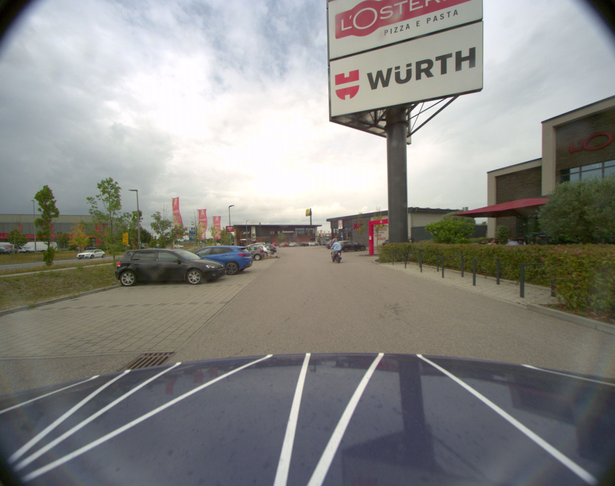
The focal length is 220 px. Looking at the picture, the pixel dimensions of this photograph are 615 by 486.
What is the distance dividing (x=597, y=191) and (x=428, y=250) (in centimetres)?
599

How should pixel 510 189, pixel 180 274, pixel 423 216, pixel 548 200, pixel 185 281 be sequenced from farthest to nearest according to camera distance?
1. pixel 423 216
2. pixel 510 189
3. pixel 180 274
4. pixel 185 281
5. pixel 548 200

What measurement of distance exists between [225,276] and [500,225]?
22.3 meters

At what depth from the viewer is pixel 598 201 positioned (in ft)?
16.7

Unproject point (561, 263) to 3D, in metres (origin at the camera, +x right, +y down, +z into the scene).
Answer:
(4.74, 0.34, 4.06)

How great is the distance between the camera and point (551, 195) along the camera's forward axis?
6.14 metres

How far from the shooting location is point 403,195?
1371 centimetres

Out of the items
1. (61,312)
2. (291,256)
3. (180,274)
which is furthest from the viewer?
(291,256)

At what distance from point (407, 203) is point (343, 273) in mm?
6887

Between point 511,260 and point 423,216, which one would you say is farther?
point 423,216

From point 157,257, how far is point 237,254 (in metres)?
3.47

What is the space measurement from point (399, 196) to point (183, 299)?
12.8m

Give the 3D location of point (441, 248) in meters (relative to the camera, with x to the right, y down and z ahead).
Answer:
(6.11, 0.13, 9.94)

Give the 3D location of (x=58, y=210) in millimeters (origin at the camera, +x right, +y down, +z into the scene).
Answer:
(-20475, -2828, 17631)

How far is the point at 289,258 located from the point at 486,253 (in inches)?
669

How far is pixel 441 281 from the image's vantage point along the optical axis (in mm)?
7793

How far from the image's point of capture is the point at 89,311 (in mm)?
5732

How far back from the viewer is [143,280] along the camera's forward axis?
8.36 m

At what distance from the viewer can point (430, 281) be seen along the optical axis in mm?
7891

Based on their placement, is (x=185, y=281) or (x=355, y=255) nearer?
(x=185, y=281)

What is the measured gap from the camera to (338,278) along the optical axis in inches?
367

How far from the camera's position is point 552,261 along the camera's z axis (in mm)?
4037

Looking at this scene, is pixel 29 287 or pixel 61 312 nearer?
pixel 61 312
